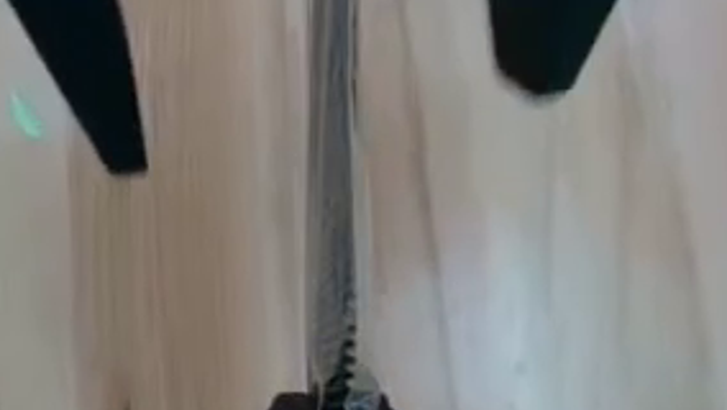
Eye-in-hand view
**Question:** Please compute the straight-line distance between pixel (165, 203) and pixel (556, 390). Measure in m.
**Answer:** 0.090

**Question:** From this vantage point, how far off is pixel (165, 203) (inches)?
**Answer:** 6.9

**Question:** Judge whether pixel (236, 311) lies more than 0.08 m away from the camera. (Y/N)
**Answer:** Y.

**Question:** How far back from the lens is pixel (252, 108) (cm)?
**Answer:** 18.2

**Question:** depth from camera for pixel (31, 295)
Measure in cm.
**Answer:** 16.5

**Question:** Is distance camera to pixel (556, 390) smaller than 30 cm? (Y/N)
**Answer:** Y.

